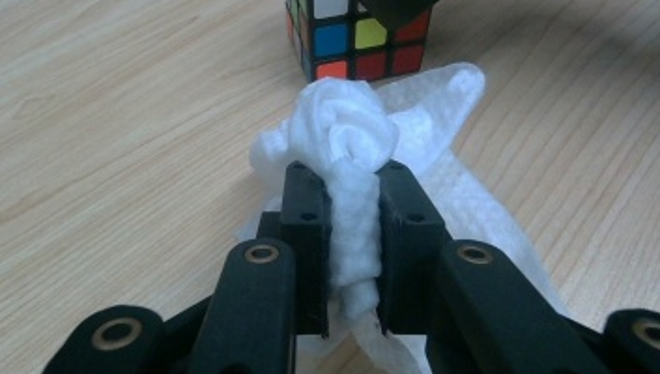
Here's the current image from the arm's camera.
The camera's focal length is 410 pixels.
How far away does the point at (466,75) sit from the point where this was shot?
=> It's about 12.3cm away.
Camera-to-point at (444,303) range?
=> Roughly 7.1cm.
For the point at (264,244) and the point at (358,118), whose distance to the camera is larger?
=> The point at (358,118).
